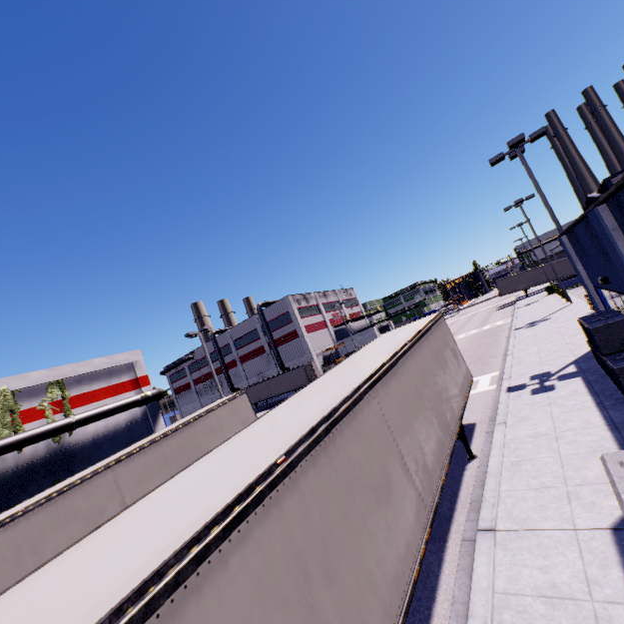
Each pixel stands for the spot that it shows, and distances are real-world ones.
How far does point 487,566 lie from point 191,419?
13747mm

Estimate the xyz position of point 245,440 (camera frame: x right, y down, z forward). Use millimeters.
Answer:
(-1166, 2265, 5569)

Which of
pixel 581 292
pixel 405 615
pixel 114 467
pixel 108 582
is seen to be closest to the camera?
pixel 108 582

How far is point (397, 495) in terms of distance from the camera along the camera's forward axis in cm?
529

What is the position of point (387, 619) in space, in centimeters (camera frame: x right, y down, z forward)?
(97, 393, 405)

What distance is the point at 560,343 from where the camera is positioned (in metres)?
16.4

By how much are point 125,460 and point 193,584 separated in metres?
12.9

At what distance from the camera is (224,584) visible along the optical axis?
2770mm

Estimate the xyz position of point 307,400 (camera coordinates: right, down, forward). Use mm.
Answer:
(-102, 1869, 6632)

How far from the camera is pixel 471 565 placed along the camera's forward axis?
5.72m

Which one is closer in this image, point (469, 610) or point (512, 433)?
point (469, 610)

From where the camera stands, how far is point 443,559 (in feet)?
20.3

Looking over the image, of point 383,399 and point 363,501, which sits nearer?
point 363,501

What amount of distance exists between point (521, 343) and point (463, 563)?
17.7 meters

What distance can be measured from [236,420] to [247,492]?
15.3 metres

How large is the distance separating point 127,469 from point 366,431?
39.7 feet

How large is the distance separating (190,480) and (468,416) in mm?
11432

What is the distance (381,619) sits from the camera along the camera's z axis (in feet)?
13.0

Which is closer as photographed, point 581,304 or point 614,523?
point 614,523

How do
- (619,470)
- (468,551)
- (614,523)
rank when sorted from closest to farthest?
(619,470) < (614,523) < (468,551)

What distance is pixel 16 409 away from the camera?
21.8 metres

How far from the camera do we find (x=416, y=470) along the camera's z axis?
6.10 meters

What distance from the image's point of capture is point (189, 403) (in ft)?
231
